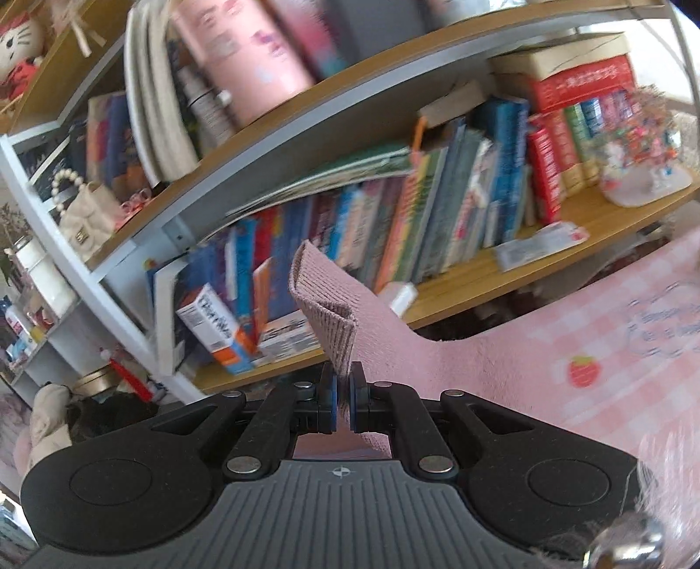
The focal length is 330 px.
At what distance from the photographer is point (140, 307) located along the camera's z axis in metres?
0.495

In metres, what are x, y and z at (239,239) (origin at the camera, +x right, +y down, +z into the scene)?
(-0.138, -0.072, 0.427)

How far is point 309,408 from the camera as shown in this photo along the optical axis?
0.295 feet

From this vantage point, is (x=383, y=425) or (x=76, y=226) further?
(x=76, y=226)

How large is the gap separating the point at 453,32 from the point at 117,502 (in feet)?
1.142

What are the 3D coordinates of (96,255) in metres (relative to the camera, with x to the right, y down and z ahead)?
(-0.352, -0.053, 0.373)

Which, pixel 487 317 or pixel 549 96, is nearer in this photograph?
pixel 549 96

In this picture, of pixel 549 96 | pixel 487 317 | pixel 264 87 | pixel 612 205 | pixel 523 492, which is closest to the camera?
pixel 523 492

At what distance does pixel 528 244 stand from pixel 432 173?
157 millimetres

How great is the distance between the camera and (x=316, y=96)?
0.259 m

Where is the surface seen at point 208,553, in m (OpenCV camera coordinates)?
(-0.019, 0.037, 0.033)

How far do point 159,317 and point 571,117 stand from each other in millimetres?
665

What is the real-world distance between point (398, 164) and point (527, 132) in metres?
0.174

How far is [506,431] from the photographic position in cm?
6.8

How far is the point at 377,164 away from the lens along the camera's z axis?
0.334 metres

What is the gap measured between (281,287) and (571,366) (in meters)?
0.384

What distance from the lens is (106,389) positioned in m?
0.591

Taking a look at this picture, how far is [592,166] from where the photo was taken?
1.220 feet

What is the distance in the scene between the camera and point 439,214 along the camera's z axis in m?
0.390

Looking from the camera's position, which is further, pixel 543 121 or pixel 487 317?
pixel 487 317

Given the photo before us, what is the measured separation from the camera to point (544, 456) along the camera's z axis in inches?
2.01

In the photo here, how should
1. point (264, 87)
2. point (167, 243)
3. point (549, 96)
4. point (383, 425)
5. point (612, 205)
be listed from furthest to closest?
point (167, 243), point (612, 205), point (549, 96), point (264, 87), point (383, 425)

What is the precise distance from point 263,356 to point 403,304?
221 mm
